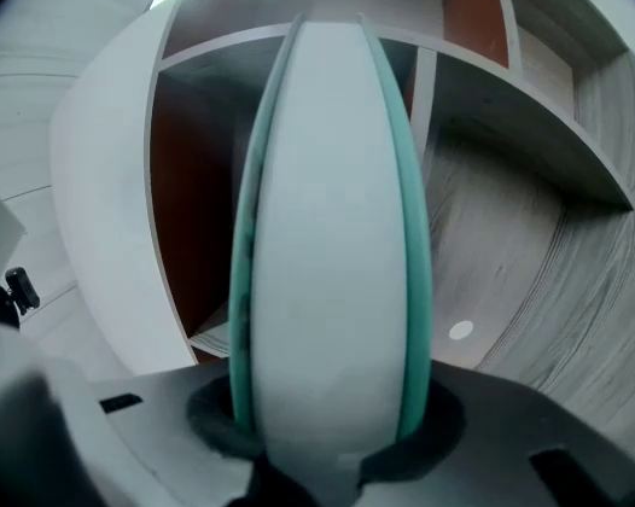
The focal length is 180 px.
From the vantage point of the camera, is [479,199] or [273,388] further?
[479,199]

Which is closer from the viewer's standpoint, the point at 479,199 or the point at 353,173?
the point at 353,173

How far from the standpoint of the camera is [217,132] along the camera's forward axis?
7.38 inches

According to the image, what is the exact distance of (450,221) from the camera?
204 millimetres

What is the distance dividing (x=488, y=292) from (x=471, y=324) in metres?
0.069

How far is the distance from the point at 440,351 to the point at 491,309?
129 millimetres

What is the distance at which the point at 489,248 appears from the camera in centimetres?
20.1

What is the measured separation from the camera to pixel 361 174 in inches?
2.51

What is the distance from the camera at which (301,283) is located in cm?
6.0

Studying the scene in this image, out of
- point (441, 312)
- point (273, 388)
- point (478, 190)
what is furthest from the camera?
point (441, 312)

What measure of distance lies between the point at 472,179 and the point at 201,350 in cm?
45.8

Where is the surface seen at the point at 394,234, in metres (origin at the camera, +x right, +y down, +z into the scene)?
(0.027, -0.007, 0.060)

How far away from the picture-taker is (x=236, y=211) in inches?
10.48

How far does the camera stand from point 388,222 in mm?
61

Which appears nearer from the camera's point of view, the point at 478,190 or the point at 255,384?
the point at 255,384

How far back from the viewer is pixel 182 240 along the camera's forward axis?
0.609ft

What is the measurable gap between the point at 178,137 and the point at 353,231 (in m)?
0.203

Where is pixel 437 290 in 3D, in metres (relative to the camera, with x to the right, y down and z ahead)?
(0.185, 0.056, 0.244)

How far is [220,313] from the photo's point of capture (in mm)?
263

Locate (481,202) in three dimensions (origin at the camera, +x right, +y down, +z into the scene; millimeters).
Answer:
(215, -70, 184)

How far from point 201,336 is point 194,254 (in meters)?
0.114

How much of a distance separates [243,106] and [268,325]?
0.265 m

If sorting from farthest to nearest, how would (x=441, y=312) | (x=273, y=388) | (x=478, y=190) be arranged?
(x=441, y=312)
(x=478, y=190)
(x=273, y=388)
